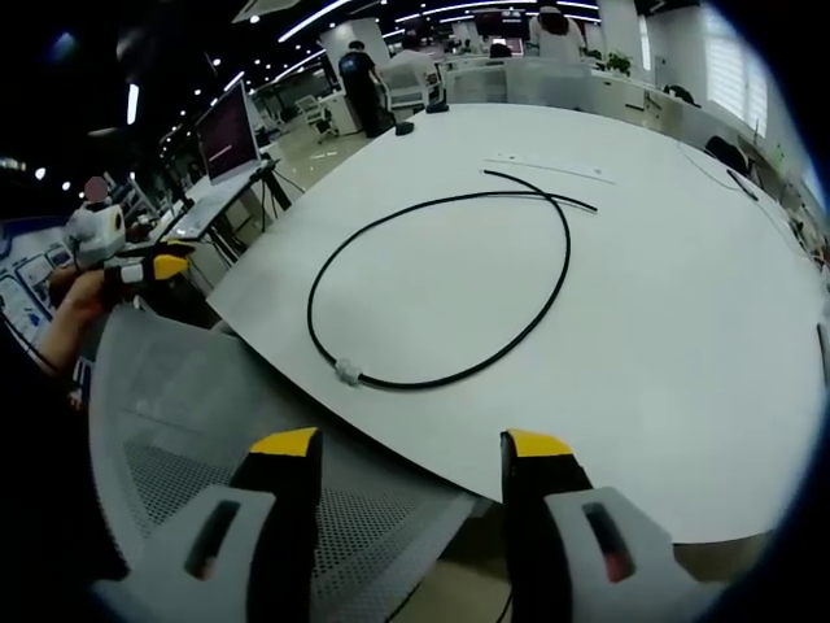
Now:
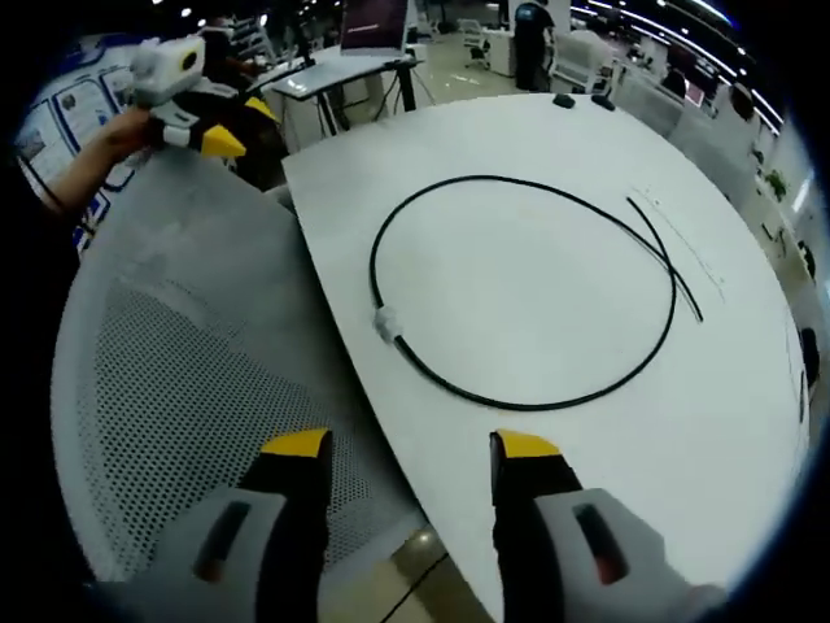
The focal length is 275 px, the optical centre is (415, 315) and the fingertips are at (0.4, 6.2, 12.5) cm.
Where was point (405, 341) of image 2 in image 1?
[368, 375]
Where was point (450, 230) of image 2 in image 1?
[362, 278]
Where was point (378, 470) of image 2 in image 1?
[407, 483]
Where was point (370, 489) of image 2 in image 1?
[413, 503]
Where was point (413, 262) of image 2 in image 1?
[345, 317]
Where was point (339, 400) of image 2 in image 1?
[341, 453]
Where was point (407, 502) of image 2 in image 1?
[448, 492]
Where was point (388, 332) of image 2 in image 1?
[351, 377]
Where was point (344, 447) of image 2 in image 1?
[368, 483]
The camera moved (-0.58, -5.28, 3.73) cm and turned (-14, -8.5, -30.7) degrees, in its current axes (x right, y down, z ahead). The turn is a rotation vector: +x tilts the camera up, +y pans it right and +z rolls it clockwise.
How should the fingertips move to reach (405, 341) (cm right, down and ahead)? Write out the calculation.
Match in image 1: (368, 375)
Lens distortion: small
With the camera's turn undone = (368, 375) rotated by (14, 8.5, 30.7) degrees = (402, 289)
Parallax in y = 289 - 341 = -52 px
Pixels from centre = 289 - 315 = -26 px
Depth = (focal length · move down - pixels from centre · move ahead) / parallax = (275 · (-5.28) - (-26) · 3.73) / (-52) = (-1452 - (-96.98)) / (-52) = -1355.02 / (-52) = 26.1 cm
Right of the camera = (x - centre x) · depth / focal length = (405 - 415) · 26.1 / 275 = -0.9 cm
Down from the camera = (y - centre y) · depth / focal length = (341 - 315) · 26.1 / 275 = 2.5 cm
From the fingertips = (right, down, depth) - fingertips = (-0.9, 2.5, 26.1) - (0.4, 6.2, 12.5) = (-1.3, -3.7, 13.6) cm
Would closing now pinch that exact spot? no
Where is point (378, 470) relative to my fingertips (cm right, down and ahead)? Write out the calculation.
Match in image 1: (407, 483)
Lens distortion: noticeable, but triangulation still works here
With the camera's turn undone = (407, 483) rotated by (14, 8.5, 30.7) degrees = (386, 389)
Parallax in y = 389 - 470 = -81 px
Pixels from centre = 389 - 315 = 74 px
Depth = (focal length · move down - pixels from centre · move ahead) / parallax = (275 · (-5.28) - 74 · 3.73) / (-81) = (-1452 - 276.02) / (-81) = -1728.02 / (-81) = 21.3 cm
Right of the camera ≈ -3.3 cm
Down from the camera ≈ 13.7 cm
From the fingertips = (right, down, depth) - fingertips = (-3.3, 13.7, 21.3) - (0.4, 6.2, 12.5) = (-3.7, 7.5, 8.8) cm
Would closing now pinch that exact spot? no
